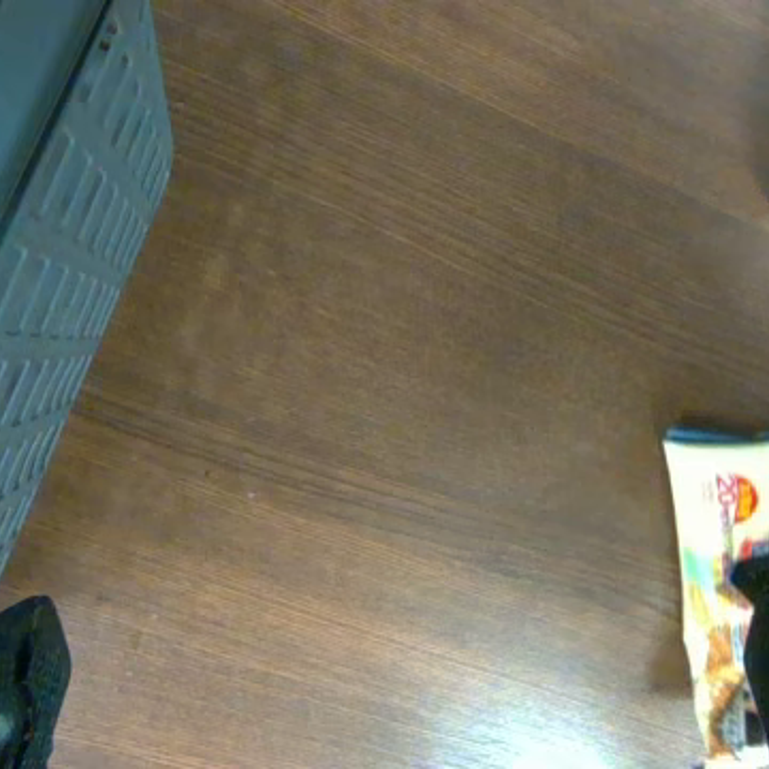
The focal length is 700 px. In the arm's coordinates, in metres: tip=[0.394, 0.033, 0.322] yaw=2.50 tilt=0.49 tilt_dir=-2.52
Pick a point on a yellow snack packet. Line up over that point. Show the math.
Yellow snack packet: at (735, 473)
Spot straight below the gripper: (325, 446)
Error right in the picture ~ 0.266 m
Error up in the picture ~ -0.019 m
Picture right, in the arm's axes = (cos(yaw), sin(yaw)) = (cos(2.50), sin(2.50)) = (-0.801, 0.598)
Picture up, in the arm's axes = (-sin(yaw), cos(yaw)) = (-0.598, -0.801)
Move = error right * picture right + error up * picture up = 0.266 * (-0.801, 0.598) + (-0.019) * (-0.598, -0.801) = (-0.202, 0.174) m
New position = tip + move = (0.394, 0.033) + (-0.202, 0.174) = (0.192, 0.207) m
Distance to move = sqrt((-0.202)**2 + 0.174**2) = 0.267 m
Lined up before moving (within 0.02 m)? 0.267 >= 0.02, so no
